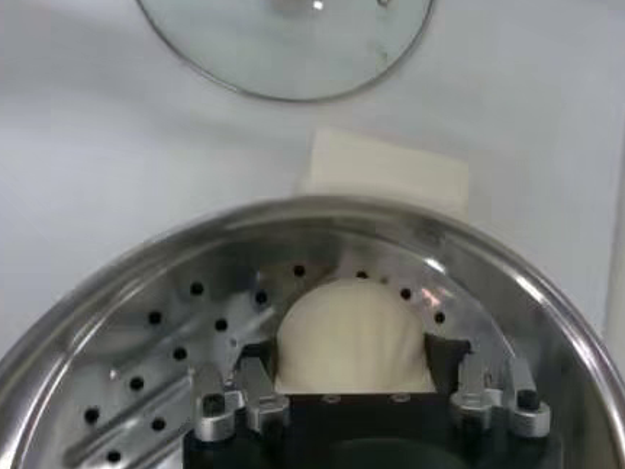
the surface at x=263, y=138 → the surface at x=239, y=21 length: 11cm
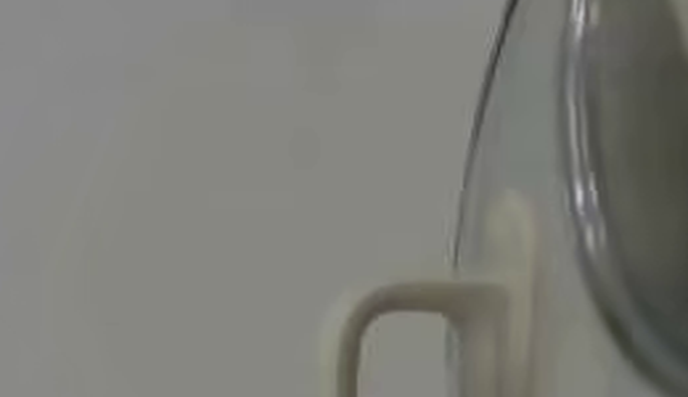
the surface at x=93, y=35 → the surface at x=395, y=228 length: 21cm
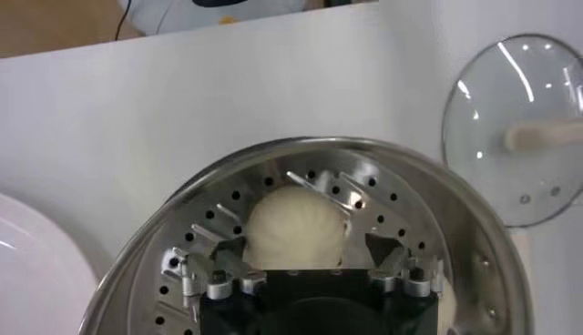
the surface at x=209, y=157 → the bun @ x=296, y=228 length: 18cm
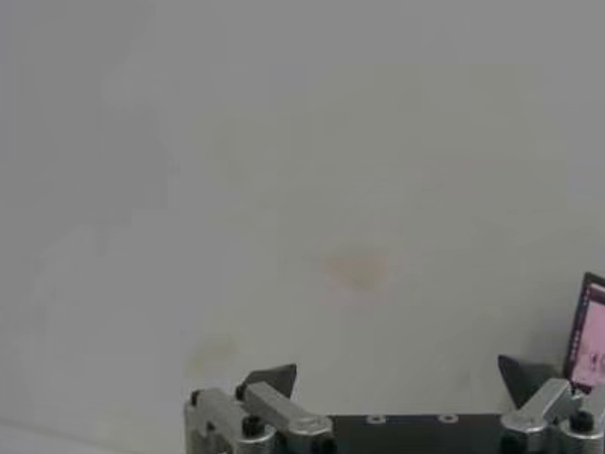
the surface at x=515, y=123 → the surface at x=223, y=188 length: 46cm
